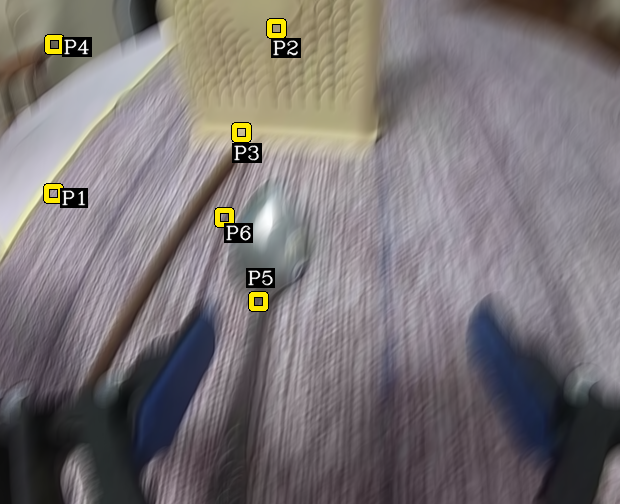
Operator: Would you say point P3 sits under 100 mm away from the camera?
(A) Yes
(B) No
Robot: B
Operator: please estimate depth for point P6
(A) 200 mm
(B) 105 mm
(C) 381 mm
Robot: A
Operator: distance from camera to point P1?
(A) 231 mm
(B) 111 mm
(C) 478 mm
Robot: A
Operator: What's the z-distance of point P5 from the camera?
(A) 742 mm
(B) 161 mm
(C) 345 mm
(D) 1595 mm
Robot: B
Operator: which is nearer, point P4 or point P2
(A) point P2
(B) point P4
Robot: A
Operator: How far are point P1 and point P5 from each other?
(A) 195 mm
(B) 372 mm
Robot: A
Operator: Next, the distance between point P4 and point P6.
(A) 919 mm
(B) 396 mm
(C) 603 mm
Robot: A
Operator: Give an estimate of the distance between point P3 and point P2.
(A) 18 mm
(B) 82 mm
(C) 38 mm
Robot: B
